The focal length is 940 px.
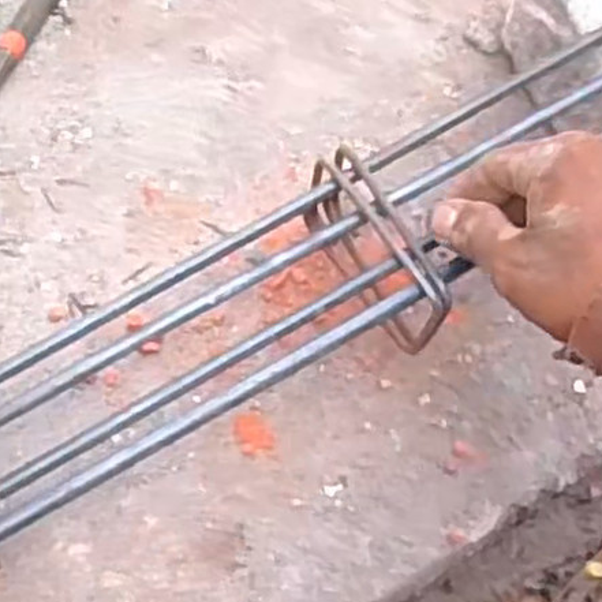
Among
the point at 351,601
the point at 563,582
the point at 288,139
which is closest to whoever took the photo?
the point at 351,601

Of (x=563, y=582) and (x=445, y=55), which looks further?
(x=563, y=582)

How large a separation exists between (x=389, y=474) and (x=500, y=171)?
162 mm

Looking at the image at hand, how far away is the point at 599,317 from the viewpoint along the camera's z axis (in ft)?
1.104

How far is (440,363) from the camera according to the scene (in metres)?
0.496

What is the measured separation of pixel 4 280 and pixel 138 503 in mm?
142

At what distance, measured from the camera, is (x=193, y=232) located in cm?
50.7

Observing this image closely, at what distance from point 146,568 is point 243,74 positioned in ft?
0.951

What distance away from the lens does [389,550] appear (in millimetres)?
453

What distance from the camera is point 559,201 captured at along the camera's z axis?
14.02 inches

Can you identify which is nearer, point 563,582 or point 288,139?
point 288,139

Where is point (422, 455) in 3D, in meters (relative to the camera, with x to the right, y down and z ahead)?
(0.058, 0.076, 0.476)

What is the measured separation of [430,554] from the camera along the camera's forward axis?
0.455 meters

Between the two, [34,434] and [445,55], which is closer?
[34,434]

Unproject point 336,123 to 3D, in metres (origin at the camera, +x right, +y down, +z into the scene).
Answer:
(0.019, -0.102, 0.547)

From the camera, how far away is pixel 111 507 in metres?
0.441

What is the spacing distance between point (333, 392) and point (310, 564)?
8.7 cm

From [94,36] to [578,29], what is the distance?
269 mm

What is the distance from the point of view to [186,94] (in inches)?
21.53

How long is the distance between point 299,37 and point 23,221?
0.201 metres

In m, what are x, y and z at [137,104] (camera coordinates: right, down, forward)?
(-0.096, -0.115, 0.541)

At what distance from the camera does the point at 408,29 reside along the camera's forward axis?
583 mm

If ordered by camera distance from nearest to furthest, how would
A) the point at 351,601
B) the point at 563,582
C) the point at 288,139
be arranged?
the point at 351,601, the point at 288,139, the point at 563,582
